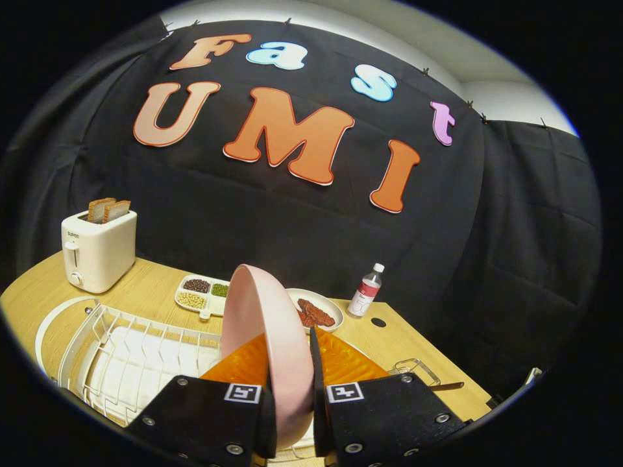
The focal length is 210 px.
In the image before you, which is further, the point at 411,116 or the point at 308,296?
the point at 411,116

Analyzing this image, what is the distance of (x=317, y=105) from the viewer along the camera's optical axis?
56.9 centimetres

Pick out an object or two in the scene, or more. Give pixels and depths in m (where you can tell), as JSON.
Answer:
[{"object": "wire basket", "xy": [415, 370]}, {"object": "small bottle", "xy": [366, 290], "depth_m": 0.549}, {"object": "spoon handle", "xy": [448, 386]}, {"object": "pink plate", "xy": [267, 331]}, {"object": "white wire dish rack", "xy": [131, 357]}, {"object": "white toaster", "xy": [98, 249]}]

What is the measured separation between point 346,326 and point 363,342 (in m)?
0.07

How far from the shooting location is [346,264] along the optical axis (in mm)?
719

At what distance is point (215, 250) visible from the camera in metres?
0.60

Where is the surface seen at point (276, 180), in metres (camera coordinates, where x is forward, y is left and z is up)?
(0.599, 0.101, 0.178)

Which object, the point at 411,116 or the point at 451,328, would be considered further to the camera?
the point at 451,328

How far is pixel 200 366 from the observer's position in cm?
22.8

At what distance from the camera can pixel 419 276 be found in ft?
2.67

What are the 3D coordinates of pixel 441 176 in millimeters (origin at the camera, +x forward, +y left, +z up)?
(749, -555, 281)

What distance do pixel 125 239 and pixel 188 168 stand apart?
30.1cm

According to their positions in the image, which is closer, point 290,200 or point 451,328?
point 290,200

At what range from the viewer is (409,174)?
0.71 m

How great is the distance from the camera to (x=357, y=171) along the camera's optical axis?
655mm

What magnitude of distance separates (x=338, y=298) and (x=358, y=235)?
0.27m

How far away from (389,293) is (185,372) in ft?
2.58

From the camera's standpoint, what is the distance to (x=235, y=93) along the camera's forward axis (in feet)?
1.63
